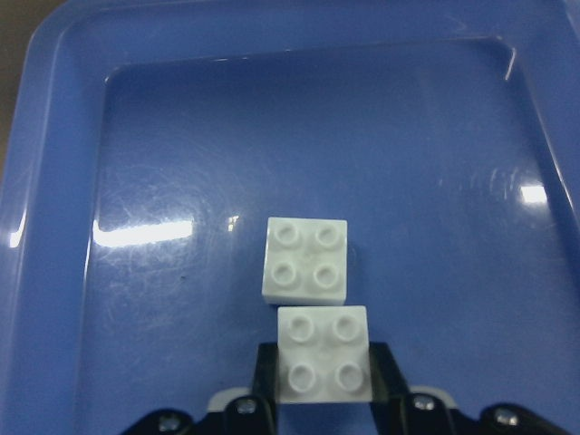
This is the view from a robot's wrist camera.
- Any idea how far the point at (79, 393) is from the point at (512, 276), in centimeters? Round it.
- Just about 18 centimeters.
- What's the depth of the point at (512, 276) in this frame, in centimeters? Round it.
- It's roughly 18 centimeters from the lens.
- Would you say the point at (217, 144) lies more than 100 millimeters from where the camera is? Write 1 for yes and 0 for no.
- 1
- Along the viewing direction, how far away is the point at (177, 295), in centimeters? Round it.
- Roughly 18 centimeters.
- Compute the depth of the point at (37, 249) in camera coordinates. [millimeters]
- 161 millimeters from the camera.
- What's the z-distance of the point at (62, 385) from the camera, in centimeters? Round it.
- It's about 16 centimeters away.
